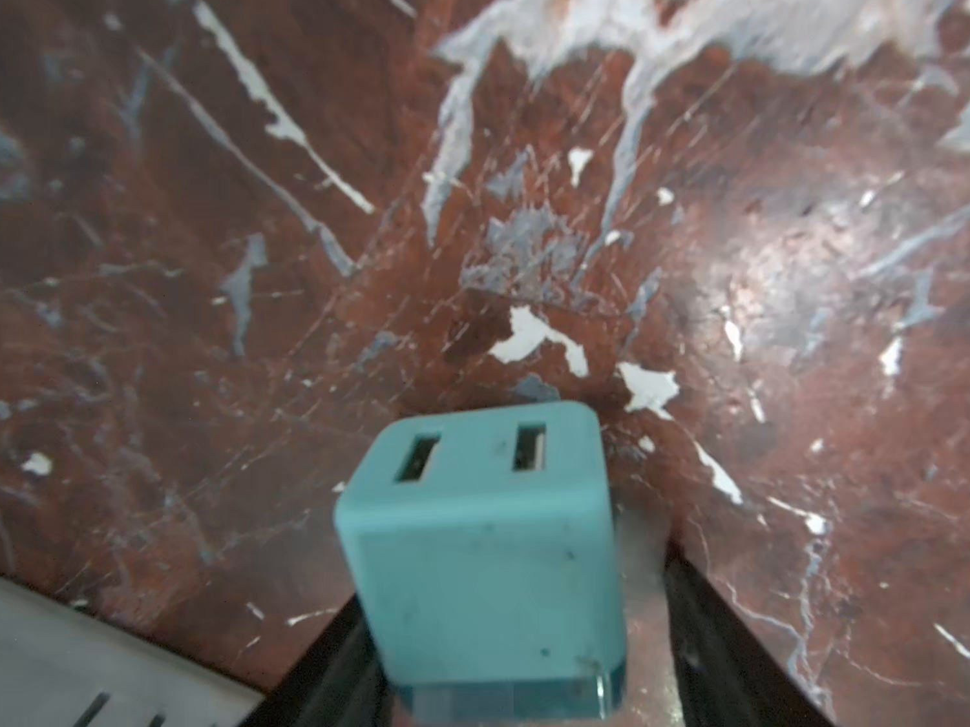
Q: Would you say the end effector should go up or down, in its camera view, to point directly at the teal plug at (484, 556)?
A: up
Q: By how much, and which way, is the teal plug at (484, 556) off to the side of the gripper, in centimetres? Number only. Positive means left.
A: 0.7
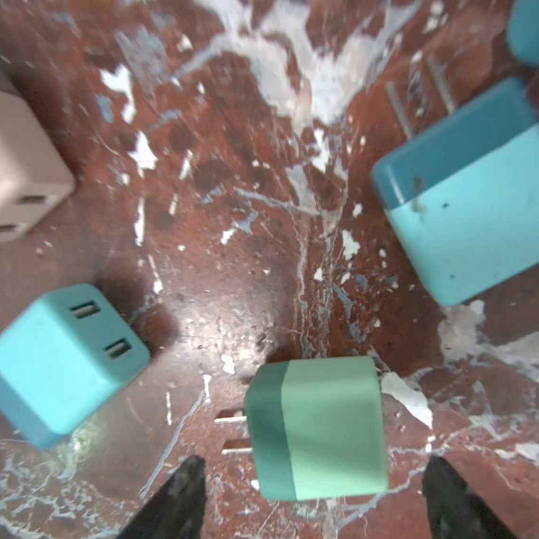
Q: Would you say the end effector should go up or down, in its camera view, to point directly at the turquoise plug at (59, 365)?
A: up
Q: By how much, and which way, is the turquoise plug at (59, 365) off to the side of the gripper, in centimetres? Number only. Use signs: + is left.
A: 8.6
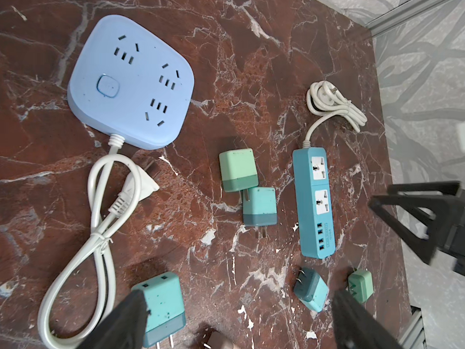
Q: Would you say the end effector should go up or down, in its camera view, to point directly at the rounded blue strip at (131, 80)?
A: up
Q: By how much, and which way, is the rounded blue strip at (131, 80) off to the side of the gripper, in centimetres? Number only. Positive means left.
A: 9.5
